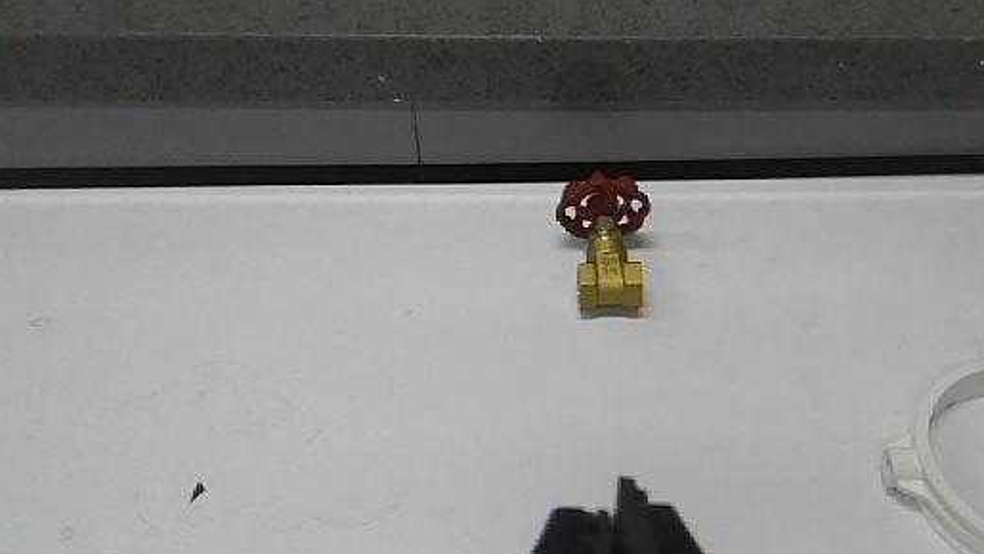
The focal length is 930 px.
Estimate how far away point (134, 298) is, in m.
0.49
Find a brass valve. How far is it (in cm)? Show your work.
Position in the image: (610, 279)
Endpoints: (585, 262), (639, 262)
Apparent span = 639 - 585 = 54 px
True span: about 2.8 cm
Depth = focal length * true span / apparent span = 930 * 2.8 / 54 = 48.2 cm
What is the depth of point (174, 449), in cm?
42.3
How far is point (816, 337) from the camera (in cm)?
48.8
